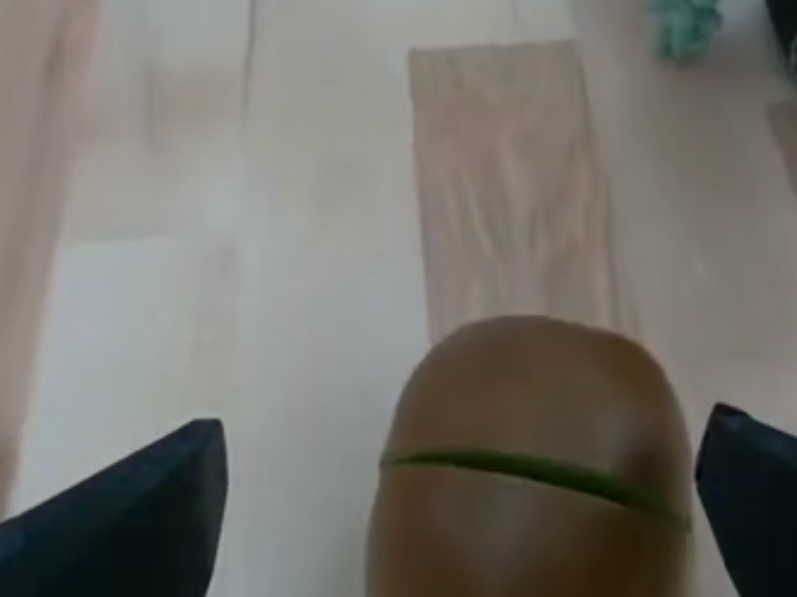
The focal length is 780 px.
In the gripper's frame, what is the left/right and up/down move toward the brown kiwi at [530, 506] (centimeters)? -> right 1.0 and down 0.7
